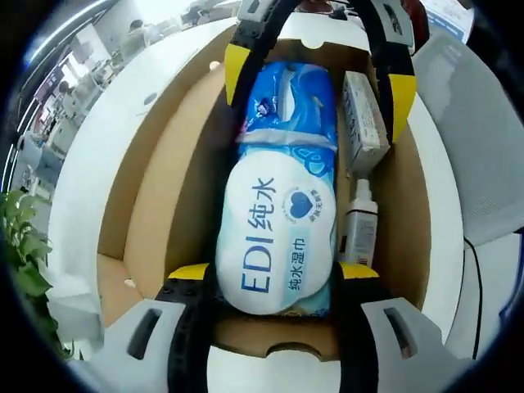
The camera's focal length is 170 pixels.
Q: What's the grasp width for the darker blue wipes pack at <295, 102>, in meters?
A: 0.074 meters
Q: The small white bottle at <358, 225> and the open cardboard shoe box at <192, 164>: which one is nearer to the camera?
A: the open cardboard shoe box
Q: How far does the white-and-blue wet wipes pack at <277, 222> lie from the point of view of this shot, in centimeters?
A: 10.5 centimeters
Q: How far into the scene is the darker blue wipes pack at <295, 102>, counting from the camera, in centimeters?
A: 14.6 centimeters
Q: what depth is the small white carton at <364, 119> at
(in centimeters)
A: 13.0 centimeters
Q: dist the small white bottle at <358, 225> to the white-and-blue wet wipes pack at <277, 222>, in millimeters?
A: 76 millimeters
